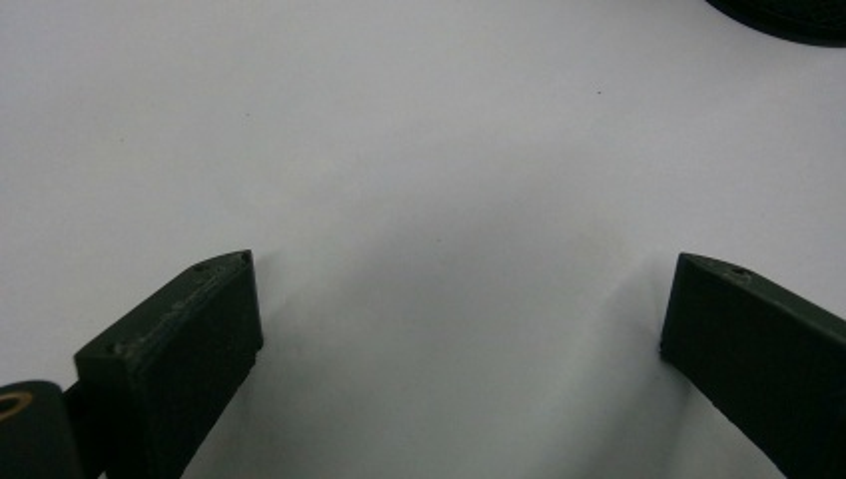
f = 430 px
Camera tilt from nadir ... 25°
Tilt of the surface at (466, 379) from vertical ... 90°
